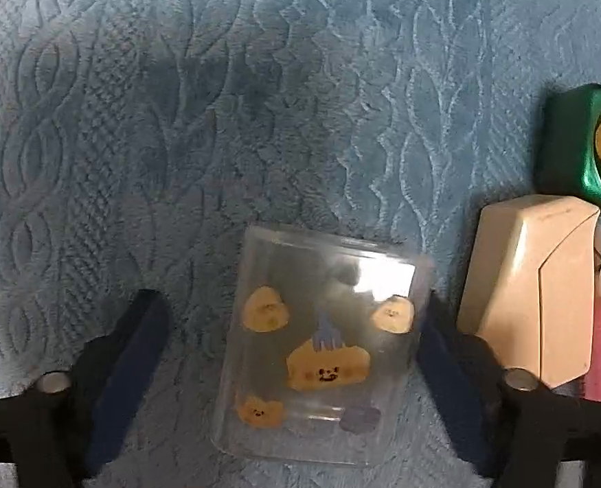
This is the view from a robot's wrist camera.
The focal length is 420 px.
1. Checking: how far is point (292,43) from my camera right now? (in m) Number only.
0.112
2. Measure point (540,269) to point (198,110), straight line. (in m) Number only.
0.106
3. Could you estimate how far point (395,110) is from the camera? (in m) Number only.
0.117
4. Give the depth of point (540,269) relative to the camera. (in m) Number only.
0.104
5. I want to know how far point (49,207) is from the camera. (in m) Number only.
0.111
